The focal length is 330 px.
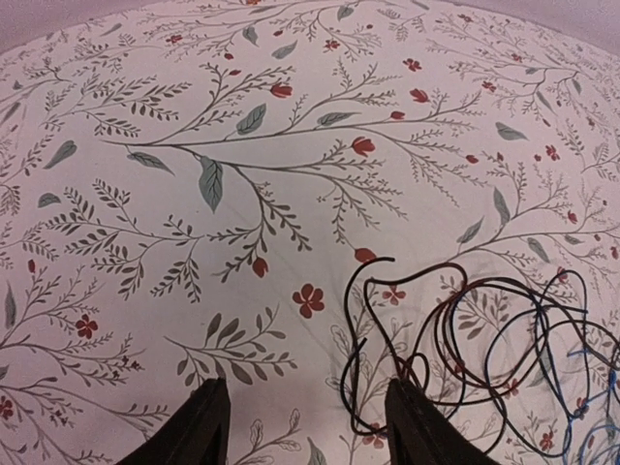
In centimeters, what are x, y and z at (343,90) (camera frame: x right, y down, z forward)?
(2.7, -10.1, 22.9)

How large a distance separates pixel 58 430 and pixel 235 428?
4.27 inches

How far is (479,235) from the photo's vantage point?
187 millimetres

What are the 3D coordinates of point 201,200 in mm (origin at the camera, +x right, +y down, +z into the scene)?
(-62, -16, 187)

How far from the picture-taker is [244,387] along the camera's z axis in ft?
0.485

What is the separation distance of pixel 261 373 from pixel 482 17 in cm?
42.8

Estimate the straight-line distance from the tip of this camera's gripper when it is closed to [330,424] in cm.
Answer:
6.7

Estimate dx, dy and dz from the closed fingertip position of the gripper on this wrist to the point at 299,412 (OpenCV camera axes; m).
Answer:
(-0.004, 0.038, 0.051)

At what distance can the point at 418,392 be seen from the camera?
0.263 ft

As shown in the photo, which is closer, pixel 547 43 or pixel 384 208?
pixel 384 208

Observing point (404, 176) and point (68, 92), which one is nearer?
point (404, 176)

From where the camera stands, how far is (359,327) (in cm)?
16.3

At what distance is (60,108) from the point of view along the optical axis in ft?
0.710

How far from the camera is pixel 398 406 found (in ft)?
0.275

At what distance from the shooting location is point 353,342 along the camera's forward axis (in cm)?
15.9

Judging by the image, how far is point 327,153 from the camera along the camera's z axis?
0.670 feet

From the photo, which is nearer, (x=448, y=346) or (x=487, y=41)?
(x=448, y=346)

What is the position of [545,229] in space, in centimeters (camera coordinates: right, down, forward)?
(16.9, 0.1, 19.2)

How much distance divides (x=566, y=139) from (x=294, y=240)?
10.40 inches

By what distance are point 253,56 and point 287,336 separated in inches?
8.36

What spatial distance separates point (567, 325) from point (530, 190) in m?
0.100

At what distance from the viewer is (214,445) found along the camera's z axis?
0.270ft

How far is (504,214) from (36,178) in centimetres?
33.6

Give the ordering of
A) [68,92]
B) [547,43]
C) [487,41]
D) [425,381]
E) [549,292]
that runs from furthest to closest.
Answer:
[547,43]
[487,41]
[68,92]
[549,292]
[425,381]

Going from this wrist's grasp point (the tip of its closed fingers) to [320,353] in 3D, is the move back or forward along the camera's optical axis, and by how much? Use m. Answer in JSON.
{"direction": "forward", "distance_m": 0.063}

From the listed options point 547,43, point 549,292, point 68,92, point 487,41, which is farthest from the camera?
point 547,43

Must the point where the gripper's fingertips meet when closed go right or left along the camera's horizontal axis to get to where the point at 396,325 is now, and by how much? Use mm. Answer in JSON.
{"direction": "right", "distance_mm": 47}
